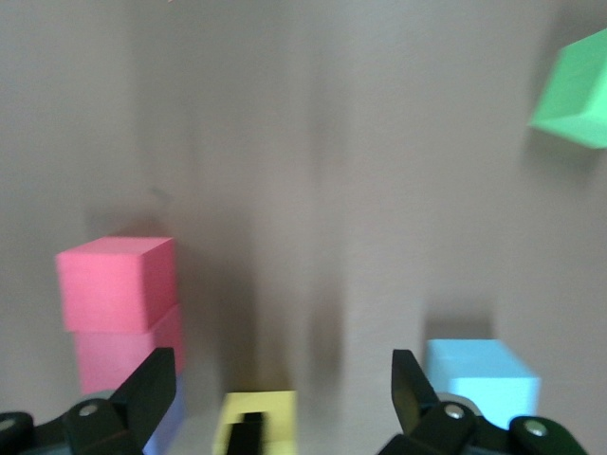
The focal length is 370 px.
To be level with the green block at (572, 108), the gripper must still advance 10 centimeters.
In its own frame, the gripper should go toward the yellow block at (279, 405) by 1 centimeter left and 10 centimeters down.
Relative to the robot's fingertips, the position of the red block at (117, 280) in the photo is higher.
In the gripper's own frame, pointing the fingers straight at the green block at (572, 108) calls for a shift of 19 centimeters right and 14 centimeters up.
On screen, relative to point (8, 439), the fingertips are higher.
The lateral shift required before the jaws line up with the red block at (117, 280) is 12 centimeters left.
